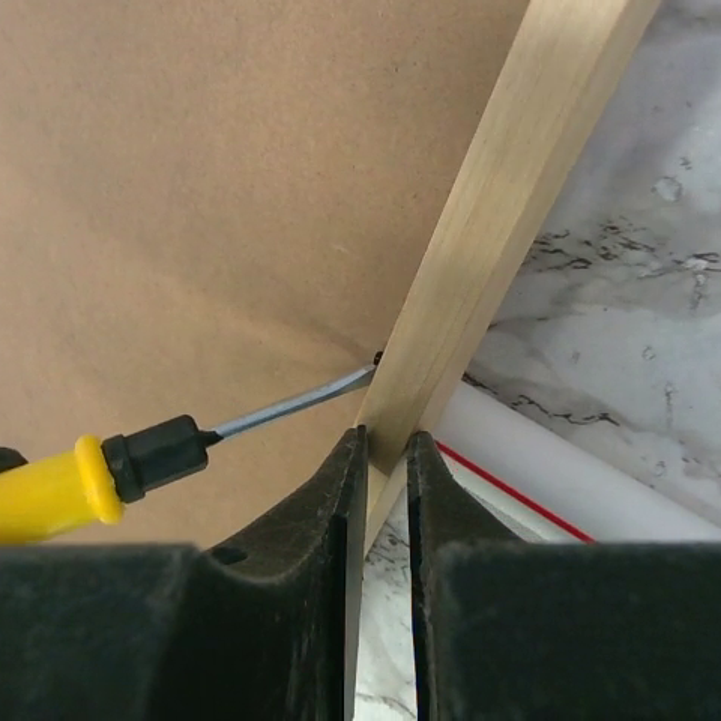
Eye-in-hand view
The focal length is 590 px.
the wood strip at pixel [571, 51] lateral side relative to the gripper:
Right
the screwdriver at pixel [35, 502] lateral side relative to the gripper:
Left
forward distance from the jaw tips along the gripper's axis to the wood strip at pixel [571, 51]:
2 centimetres
